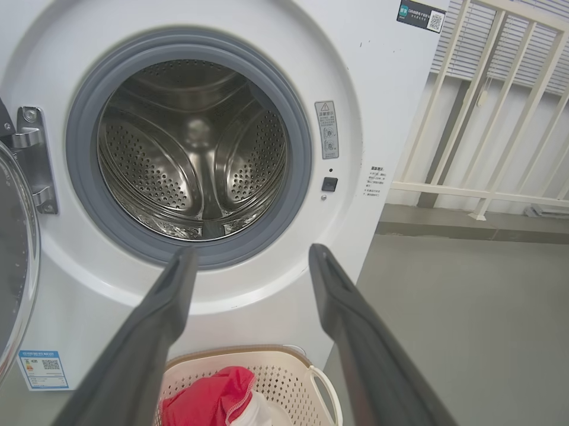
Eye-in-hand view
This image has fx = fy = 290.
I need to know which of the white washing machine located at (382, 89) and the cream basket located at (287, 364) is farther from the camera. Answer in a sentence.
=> The cream basket is more distant.
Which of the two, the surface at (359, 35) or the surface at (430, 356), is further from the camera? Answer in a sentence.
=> That's the surface at (430, 356).
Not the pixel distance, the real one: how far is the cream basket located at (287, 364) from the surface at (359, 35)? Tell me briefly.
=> About 53.8 cm, straight-line.
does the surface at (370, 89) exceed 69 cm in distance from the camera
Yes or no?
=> No
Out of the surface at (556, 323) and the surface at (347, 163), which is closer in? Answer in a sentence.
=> That would be the surface at (347, 163).
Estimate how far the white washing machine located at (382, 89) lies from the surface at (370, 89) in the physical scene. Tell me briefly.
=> About 1.8 cm, straight-line.
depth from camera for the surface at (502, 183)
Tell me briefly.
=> Depth: 167.2 cm.
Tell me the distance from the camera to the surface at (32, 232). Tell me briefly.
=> 22.0 cm from the camera.
